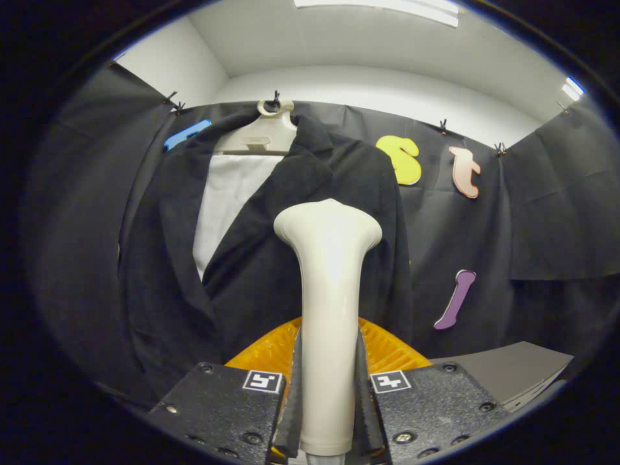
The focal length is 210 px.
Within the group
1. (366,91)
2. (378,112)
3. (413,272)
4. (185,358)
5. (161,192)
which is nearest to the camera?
(185,358)

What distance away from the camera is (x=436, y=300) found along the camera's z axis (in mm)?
606

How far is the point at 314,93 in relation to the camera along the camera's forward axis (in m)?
1.01

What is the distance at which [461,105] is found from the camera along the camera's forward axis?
0.84 metres

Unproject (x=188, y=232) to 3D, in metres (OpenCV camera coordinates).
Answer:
(-0.142, 0.000, 0.212)

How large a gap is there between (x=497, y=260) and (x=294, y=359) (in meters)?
0.94

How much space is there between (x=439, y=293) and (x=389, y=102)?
1.16m

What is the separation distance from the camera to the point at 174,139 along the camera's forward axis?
69.5 centimetres

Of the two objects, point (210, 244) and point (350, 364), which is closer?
point (350, 364)

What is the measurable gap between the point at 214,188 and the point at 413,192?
66.1 cm

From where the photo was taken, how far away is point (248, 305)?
0.19 metres

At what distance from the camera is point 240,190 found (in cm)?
23.8

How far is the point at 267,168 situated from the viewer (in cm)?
24.1

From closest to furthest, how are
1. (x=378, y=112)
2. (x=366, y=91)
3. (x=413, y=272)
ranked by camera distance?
(x=413, y=272) < (x=378, y=112) < (x=366, y=91)

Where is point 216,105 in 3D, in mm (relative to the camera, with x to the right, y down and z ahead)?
(-491, -719, 762)

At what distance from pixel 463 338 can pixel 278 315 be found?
0.87 metres

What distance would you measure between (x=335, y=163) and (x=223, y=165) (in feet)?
0.48

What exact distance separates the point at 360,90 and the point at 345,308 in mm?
1405

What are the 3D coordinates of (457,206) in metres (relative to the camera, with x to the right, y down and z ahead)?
(0.562, -0.120, 0.648)

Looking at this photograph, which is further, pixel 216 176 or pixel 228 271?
pixel 216 176

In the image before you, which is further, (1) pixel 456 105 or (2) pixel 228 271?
(1) pixel 456 105

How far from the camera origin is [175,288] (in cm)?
19.4

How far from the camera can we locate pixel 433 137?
713 mm
